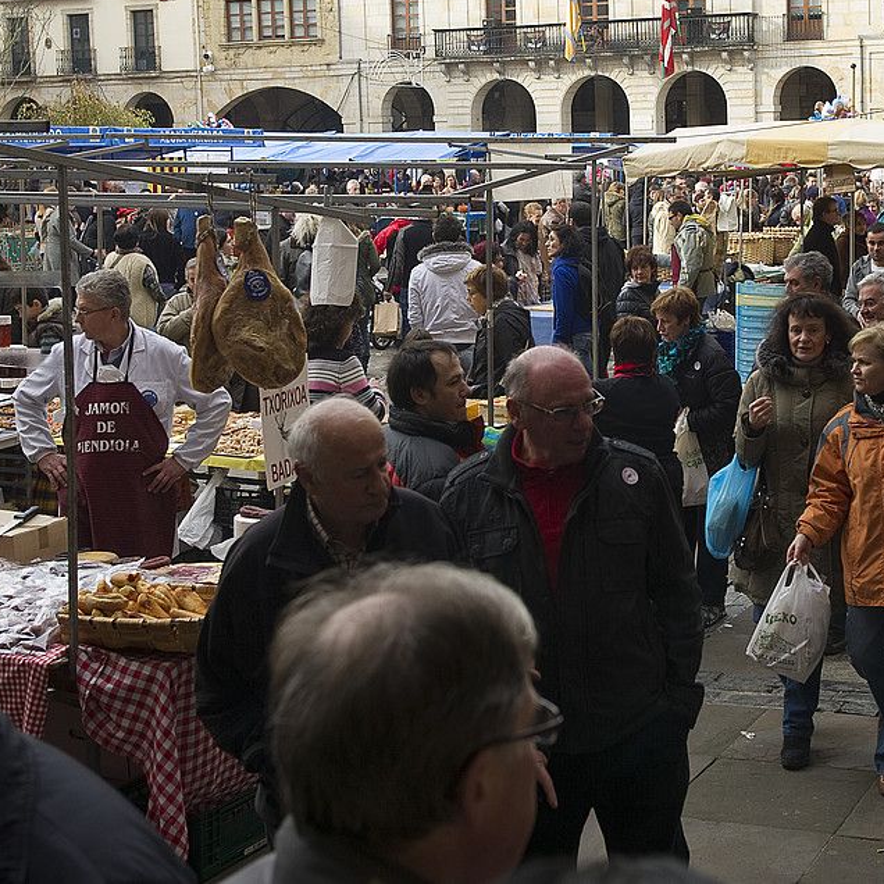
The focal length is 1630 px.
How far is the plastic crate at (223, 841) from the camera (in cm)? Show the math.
Opposite edges: (189, 862), (264, 821)
Actual span ≈ 24.8 cm
Apparent span = √((264 - 189)² + (862 - 821)²) = 85 px
Distance = focal length · actual span / apparent span = 1630 · 24.8 / 85 = 475.6 cm
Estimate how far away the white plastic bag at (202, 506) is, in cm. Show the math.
Opposite edges: (214, 471), (203, 550)
Actual span ≈ 33.1 cm
Apparent span = √((214 - 203)² + (550 - 471)²) = 80 px
Distance = focal length · actual span / apparent span = 1630 · 33.1 / 80 = 674.4 cm
